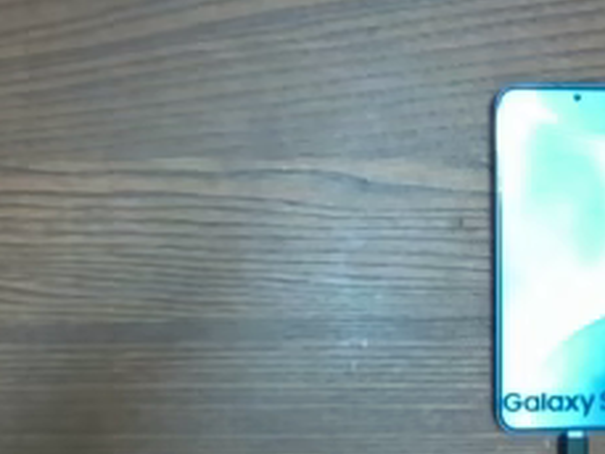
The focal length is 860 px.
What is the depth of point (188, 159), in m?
0.388
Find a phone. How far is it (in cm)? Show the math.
Pixel: (574, 128)
Edges: (574, 85), (578, 428)
Span in the image = √((578 − 574)² + (428 − 85)²) = 343 px
Actual span ≈ 15.7 cm
Distance from the camera = focal length × actual span / span in the image = 860 × 15.7 / 343 = 39.4 cm
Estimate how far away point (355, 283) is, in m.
0.395
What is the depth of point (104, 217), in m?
0.386
